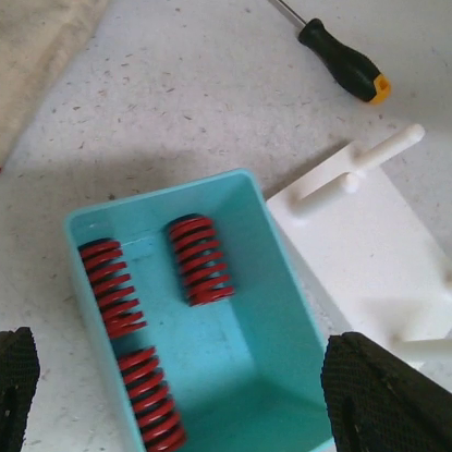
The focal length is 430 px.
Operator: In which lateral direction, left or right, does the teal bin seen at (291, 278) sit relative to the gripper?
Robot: Right
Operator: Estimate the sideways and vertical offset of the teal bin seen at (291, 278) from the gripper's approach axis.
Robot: 6 centimeters right, 6 centimeters down
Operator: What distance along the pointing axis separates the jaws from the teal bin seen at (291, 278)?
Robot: 12 centimeters
